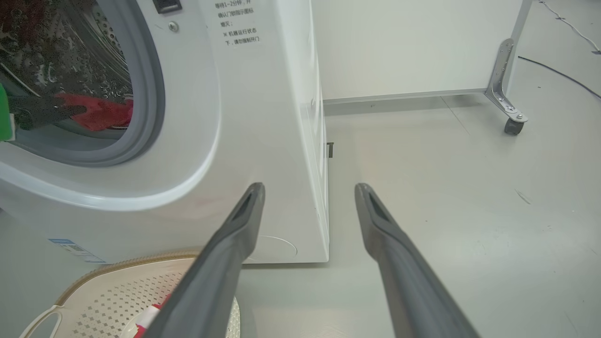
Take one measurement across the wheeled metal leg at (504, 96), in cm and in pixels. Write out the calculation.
Physical span ≈ 23.5 cm
Edges: (497, 56), (511, 134)
Span in pixels = sqrt((511 - 497)^2 + (134 - 56)^2) = 79 px
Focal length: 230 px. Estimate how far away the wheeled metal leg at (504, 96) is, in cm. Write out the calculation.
Distance from the camera = focal length * physical span / span in pixels = 230 * 23.5 / 79 = 68.4 cm
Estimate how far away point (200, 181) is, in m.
0.30
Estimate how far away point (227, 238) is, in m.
0.07
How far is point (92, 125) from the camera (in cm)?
34.8
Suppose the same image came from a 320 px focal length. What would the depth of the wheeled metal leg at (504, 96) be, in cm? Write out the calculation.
Distance from the camera = focal length * physical span / span in pixels = 320 * 23.5 / 79 = 95.2 cm
